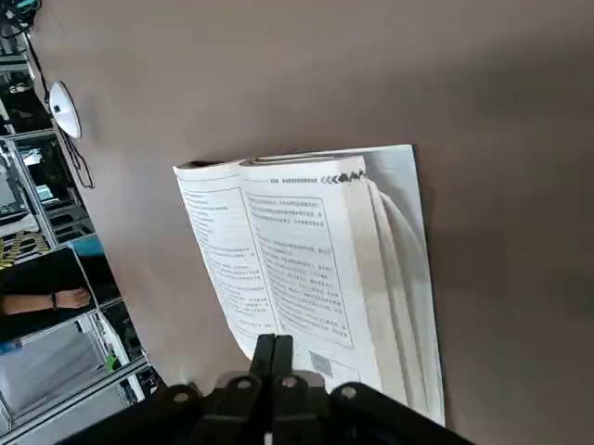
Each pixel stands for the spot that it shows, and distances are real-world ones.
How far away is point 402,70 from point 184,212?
0.416 metres

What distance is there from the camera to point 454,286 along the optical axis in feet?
0.733

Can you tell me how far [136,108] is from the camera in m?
0.538

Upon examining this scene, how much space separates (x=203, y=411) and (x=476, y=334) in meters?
0.187

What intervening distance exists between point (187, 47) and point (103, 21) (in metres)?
0.257

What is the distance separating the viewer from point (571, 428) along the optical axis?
7.83 inches

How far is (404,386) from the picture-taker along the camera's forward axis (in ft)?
0.828

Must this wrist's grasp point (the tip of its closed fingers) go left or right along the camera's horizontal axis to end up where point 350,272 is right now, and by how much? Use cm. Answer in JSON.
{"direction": "right", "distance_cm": 4.3}

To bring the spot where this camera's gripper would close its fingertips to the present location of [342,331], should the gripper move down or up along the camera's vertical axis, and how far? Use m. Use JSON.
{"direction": "down", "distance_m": 0.025}

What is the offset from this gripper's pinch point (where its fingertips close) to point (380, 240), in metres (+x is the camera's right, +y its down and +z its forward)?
(0.059, -0.044, 0.068)

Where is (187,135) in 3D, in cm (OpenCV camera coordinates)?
(-13.4, -10.8, 43.7)

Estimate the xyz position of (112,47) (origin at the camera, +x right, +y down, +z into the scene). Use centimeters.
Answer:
(-27.4, -26.1, 52.7)

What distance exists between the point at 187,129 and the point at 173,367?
2.919 feet

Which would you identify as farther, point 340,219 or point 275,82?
point 275,82

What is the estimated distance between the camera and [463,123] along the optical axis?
18.4 centimetres

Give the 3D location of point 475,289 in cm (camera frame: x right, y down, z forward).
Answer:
(10.6, 3.9, 21.3)

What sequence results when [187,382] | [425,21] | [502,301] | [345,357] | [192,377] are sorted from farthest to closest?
[187,382]
[192,377]
[345,357]
[502,301]
[425,21]

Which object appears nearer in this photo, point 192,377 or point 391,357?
point 391,357

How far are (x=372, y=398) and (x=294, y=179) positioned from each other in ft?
0.543

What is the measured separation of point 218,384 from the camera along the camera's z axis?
0.109m

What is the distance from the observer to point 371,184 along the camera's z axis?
0.697 ft

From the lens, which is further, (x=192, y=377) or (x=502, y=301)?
(x=192, y=377)

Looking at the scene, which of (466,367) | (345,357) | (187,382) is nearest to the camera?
(466,367)

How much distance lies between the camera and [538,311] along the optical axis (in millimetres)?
189

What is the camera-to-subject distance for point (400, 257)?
22.9 centimetres

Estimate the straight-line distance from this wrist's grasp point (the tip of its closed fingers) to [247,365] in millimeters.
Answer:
452

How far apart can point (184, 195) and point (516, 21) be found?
0.351 meters
